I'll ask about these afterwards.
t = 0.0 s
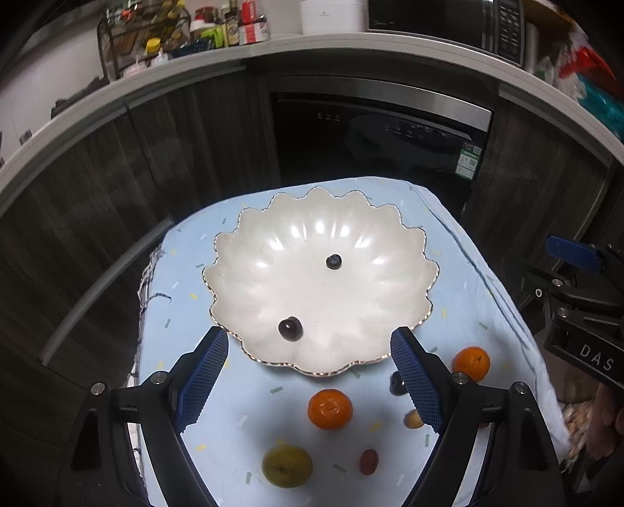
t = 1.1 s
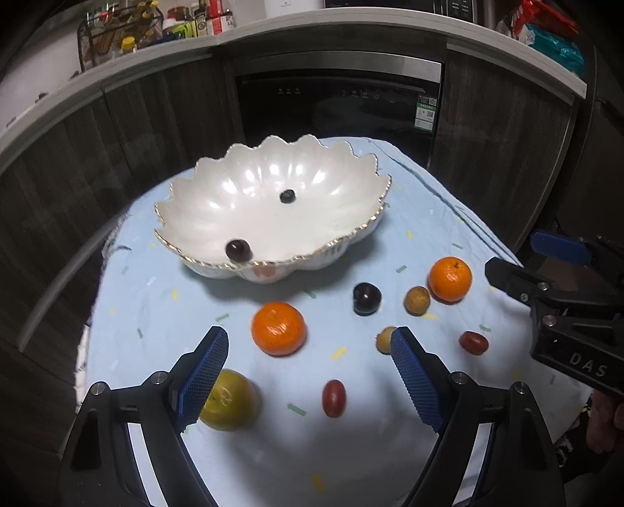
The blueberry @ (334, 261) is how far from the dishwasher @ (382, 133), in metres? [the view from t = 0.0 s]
0.37

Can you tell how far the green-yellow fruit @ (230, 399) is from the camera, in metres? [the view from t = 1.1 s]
0.13

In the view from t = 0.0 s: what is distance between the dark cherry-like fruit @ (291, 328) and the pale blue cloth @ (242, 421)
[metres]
0.12

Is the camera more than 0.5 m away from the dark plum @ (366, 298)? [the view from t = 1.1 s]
no

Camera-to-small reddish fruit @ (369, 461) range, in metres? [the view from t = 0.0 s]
0.17

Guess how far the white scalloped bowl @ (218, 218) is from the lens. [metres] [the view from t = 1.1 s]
0.31

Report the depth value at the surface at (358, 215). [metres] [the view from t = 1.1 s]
0.28

